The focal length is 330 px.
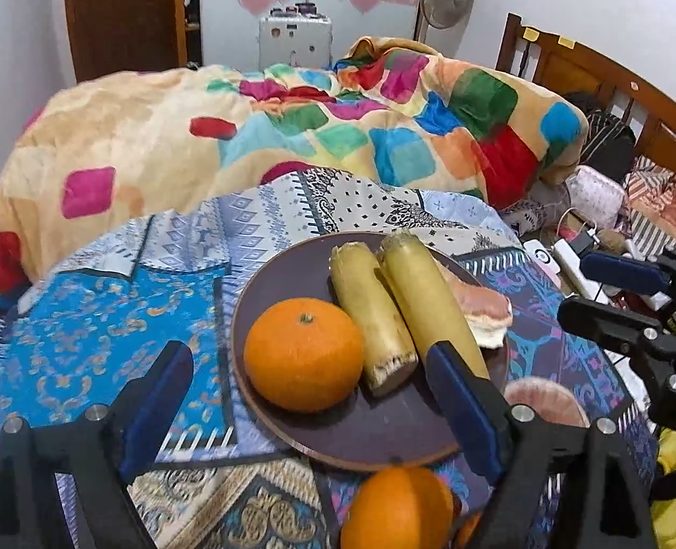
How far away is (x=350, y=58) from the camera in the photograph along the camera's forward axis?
94.2 centimetres

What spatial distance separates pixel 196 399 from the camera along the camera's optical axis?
19.0 centimetres

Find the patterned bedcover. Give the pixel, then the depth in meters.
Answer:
[95, 318], 0.209 meters

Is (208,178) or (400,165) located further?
(400,165)

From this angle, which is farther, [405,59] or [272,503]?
[405,59]

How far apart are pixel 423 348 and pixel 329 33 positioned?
63.80 inches

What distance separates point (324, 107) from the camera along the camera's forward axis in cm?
60.7

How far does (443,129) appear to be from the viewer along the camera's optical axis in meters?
0.60

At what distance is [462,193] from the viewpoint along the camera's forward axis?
51.9 cm

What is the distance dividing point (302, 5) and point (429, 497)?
1.86 meters

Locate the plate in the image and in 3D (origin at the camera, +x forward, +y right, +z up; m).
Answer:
(309,264), at (0.263, -0.022, 0.008)

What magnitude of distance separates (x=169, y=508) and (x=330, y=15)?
2134 millimetres

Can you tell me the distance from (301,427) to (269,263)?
0.13m

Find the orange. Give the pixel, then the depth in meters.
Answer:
[304,363], 0.158 meters

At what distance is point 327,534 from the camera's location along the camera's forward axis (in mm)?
142

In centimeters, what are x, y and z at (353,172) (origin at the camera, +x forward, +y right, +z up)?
(47.6, 2.5, 15.1)

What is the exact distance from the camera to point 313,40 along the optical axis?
1.29 meters

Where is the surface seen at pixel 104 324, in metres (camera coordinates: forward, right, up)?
(0.208, -0.180, -0.042)

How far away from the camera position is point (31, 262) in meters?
0.36

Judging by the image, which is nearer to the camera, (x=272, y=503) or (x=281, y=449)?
(x=272, y=503)
